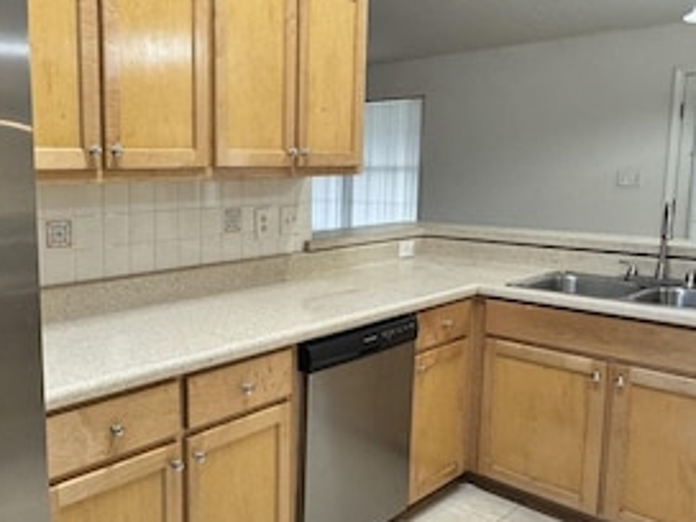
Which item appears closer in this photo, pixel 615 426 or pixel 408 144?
pixel 615 426

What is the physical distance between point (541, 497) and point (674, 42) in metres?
4.04

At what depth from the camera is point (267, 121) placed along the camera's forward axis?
2.09 m

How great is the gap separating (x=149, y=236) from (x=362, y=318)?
0.78 m

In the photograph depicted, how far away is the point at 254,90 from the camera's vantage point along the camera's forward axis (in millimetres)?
2040

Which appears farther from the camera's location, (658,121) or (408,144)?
(408,144)

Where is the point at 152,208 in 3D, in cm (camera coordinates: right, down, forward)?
(-70, -19, 212)

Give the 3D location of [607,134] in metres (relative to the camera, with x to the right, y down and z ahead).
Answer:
(1.98, -1.04, 5.72)

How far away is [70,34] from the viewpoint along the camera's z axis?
1.48 metres

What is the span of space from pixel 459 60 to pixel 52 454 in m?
5.78

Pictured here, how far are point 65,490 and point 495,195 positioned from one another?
5.49 metres

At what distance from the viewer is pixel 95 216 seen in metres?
1.94

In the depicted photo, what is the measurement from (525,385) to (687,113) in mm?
3569

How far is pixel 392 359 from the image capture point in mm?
2255

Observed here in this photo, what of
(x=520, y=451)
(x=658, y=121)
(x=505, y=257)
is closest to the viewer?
(x=520, y=451)

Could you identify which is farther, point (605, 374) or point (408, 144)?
point (408, 144)

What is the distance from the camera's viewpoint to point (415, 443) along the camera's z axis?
8.29 feet

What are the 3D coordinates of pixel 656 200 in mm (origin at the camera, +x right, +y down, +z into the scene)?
(2283, -484, 5618)

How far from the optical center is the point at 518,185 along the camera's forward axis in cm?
619

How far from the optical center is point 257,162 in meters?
2.06

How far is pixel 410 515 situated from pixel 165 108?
73.8 inches

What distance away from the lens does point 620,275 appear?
310 centimetres

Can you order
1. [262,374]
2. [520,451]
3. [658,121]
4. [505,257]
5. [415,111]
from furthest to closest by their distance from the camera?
[415,111], [658,121], [505,257], [520,451], [262,374]
